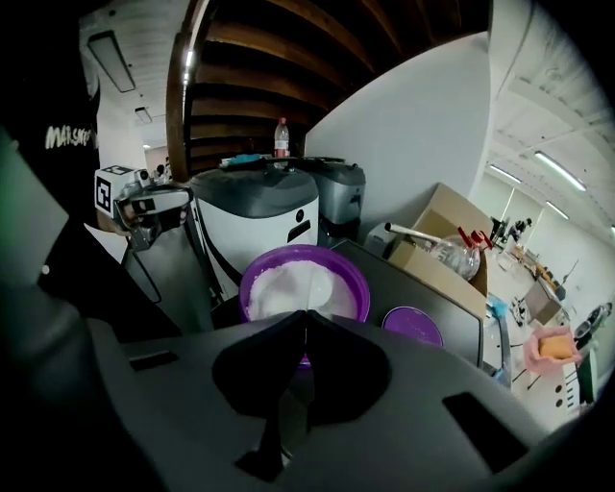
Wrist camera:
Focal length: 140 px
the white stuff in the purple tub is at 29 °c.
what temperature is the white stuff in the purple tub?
it's at 29 °c.
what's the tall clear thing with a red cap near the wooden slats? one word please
bottle
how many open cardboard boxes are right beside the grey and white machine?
just one
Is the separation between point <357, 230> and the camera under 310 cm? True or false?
True
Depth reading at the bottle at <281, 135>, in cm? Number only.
55.0
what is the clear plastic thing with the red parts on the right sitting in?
it's sitting in an open cardboard box.
